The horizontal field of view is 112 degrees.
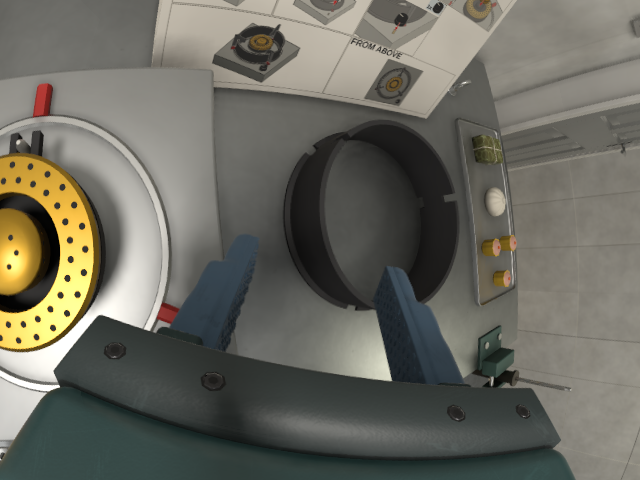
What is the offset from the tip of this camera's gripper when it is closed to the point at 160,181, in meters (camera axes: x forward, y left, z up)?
(0.078, 0.123, 0.059)

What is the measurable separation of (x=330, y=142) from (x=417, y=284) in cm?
22.1

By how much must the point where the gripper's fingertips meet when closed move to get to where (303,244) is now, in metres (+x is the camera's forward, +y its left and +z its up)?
(0.195, 0.017, 0.009)

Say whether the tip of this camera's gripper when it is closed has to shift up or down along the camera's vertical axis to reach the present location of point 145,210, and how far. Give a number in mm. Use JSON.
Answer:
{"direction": "up", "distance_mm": 36}

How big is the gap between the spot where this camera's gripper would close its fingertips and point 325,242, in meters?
0.160

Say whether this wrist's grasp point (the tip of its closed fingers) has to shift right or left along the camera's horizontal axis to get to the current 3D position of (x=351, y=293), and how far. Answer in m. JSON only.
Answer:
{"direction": "right", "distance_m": 0.033}

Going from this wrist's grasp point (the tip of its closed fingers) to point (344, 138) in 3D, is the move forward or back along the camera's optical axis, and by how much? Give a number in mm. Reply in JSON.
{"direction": "forward", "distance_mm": 189}

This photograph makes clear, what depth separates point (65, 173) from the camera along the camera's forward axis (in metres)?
0.144

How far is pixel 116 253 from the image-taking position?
0.211m

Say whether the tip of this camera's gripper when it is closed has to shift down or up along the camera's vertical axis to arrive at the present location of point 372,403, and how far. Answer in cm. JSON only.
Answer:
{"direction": "down", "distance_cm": 1.8}

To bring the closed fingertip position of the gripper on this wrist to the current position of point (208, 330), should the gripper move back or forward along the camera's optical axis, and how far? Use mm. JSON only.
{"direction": "back", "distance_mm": 69}

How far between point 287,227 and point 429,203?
22.6 cm

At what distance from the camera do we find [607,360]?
1.391 meters

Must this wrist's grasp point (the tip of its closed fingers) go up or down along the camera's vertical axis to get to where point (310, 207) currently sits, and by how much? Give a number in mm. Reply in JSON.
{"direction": "up", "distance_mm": 46}

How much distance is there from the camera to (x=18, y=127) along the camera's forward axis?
161mm

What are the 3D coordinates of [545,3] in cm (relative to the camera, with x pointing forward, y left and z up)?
(39.0, -42.1, 44.2)

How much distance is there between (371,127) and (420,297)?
216 millimetres

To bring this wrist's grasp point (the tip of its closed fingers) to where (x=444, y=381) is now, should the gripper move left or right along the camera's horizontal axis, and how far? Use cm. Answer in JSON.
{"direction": "right", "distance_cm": 3.7}

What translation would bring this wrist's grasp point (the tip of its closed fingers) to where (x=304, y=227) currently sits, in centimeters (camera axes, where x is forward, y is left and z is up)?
(18.5, 1.6, 2.7)

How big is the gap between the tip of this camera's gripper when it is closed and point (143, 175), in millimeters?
160
